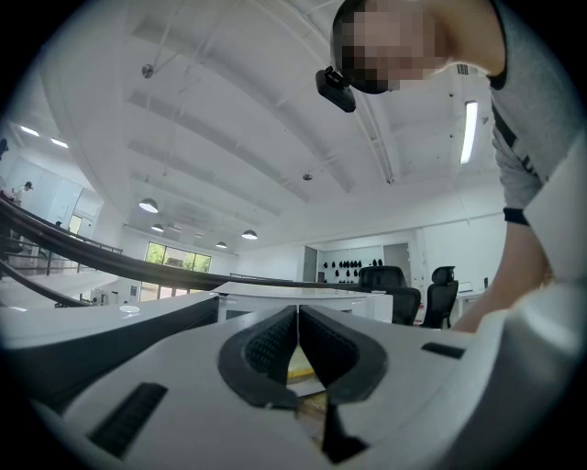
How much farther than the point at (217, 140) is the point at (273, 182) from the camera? Approximately 1.53 meters
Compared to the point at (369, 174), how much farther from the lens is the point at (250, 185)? Approximately 1.03 meters
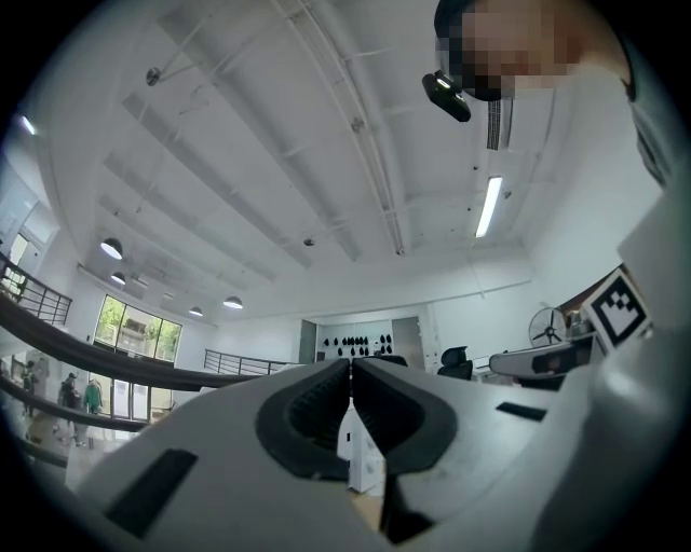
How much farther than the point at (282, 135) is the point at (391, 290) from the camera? Approximately 2.02 meters
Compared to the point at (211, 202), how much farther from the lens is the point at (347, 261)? Approximately 1.98 meters
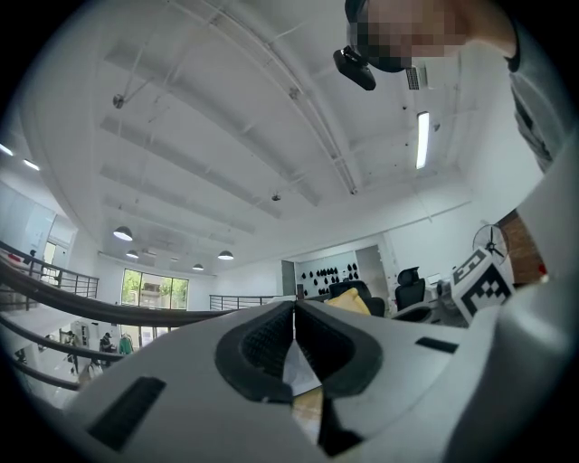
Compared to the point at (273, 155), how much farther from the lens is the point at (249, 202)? Approximately 1.15 meters
